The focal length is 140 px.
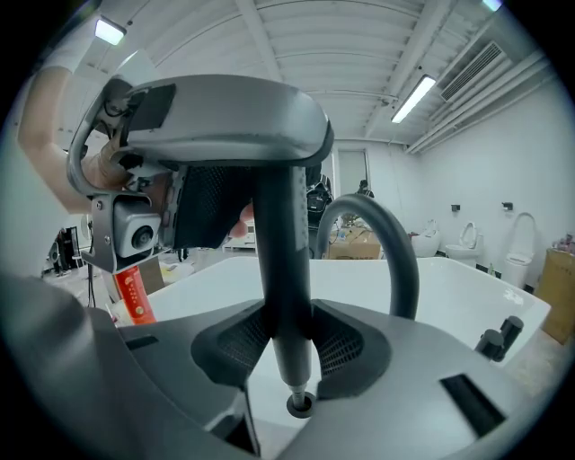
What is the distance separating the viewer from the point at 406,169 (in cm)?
299.9

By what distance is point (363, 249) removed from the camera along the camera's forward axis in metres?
1.960

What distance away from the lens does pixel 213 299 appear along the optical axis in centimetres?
48.8

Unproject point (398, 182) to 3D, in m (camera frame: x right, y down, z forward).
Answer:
(3.123, -1.287, 3.112)

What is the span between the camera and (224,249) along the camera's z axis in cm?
384.7

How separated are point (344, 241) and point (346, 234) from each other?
1.191ft

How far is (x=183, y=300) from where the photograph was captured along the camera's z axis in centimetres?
44.5

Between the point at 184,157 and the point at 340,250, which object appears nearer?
the point at 184,157

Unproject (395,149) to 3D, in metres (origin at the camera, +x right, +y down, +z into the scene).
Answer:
(3.159, -2.307, 3.026)

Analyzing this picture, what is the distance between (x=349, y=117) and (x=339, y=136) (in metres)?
0.642

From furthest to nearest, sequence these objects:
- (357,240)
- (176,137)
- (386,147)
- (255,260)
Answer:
(386,147) → (357,240) → (255,260) → (176,137)

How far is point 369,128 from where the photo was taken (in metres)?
2.590

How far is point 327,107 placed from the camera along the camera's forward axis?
7.533 feet

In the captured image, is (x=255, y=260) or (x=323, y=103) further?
(x=323, y=103)

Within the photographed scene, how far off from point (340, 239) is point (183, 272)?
253.5cm

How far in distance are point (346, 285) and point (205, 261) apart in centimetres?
317.2

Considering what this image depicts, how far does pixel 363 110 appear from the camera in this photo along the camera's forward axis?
220.4 centimetres
